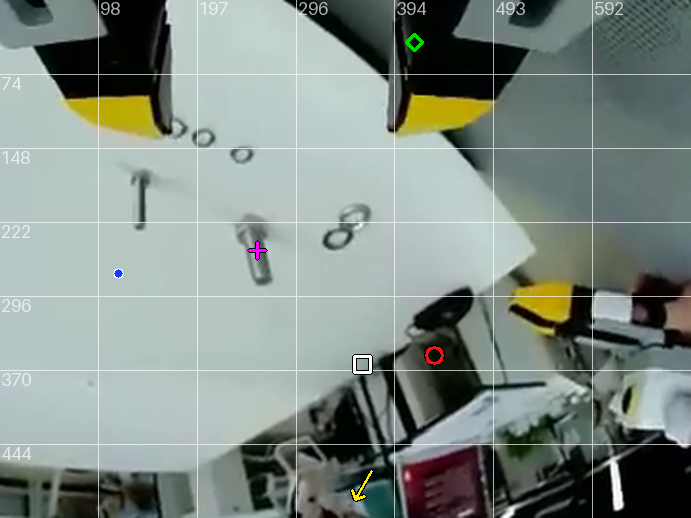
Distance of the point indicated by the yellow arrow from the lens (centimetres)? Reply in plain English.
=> The range from the camera to the point indicated by the yellow arrow is 195.8cm.
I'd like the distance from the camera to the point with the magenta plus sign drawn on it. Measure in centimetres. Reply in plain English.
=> The point with the magenta plus sign drawn on it appears at a camera distance of 36.2cm.
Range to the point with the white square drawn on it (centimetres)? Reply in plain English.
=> Along the camera's viewing axis, the point with the white square drawn on it is 76.5cm out.
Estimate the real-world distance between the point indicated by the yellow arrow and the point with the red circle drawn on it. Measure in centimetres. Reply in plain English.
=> Going straight from the point indicated by the yellow arrow to the point with the red circle drawn on it covers 101.5cm.
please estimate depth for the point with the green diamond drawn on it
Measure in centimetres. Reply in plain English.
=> The point with the green diamond drawn on it has a depth from the camera of 7.7cm.
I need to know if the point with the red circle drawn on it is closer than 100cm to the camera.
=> No
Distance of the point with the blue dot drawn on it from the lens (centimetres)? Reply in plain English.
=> In camera coordinates, the point with the blue dot drawn on it has a depth of 36.9cm.
